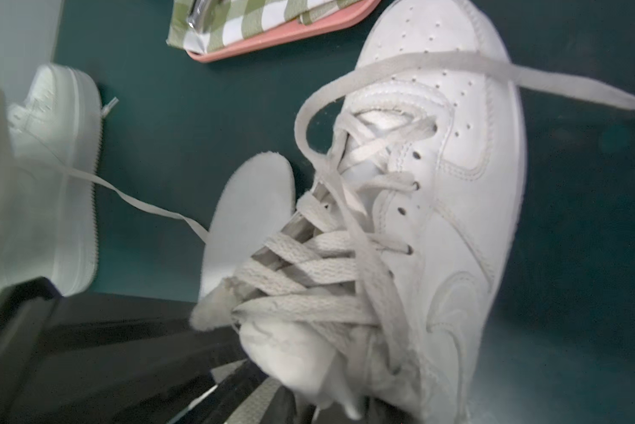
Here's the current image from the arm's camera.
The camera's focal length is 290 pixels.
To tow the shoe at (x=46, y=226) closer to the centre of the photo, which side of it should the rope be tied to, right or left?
Right
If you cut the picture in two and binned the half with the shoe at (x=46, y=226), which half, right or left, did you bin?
Left
